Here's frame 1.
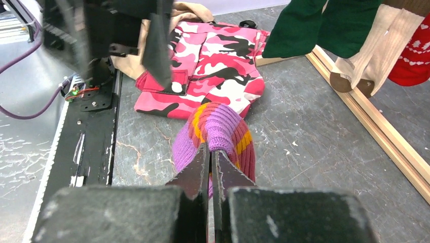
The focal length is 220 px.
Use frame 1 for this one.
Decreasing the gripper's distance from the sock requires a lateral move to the right.
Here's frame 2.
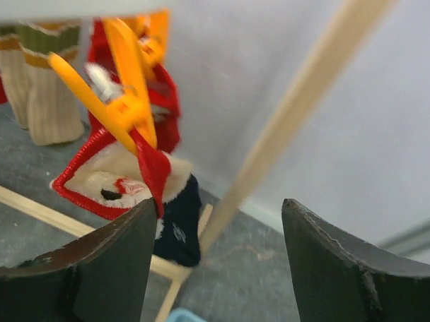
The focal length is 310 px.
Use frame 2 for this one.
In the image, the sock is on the left.
